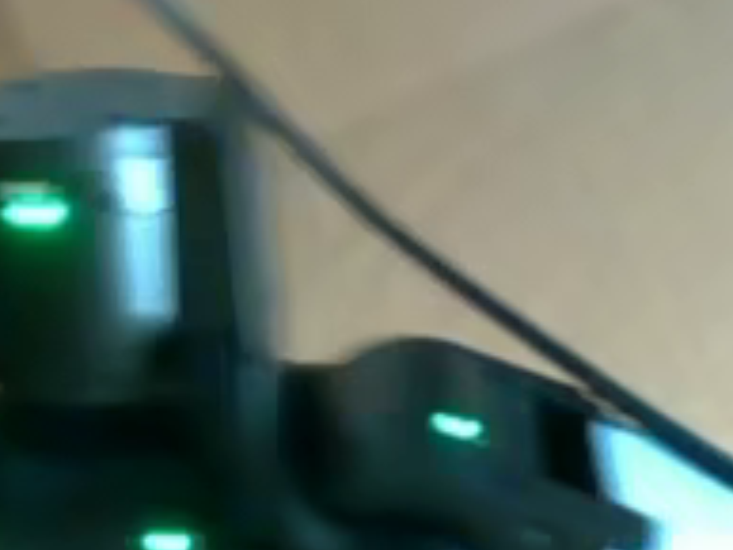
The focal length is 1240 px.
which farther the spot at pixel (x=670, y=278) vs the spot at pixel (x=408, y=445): the spot at pixel (x=670, y=278)
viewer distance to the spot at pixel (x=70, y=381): 9.9 inches
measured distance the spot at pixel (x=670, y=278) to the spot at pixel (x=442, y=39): 8.7 inches
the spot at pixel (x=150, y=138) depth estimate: 9.5 inches
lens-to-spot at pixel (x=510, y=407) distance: 11.6 inches
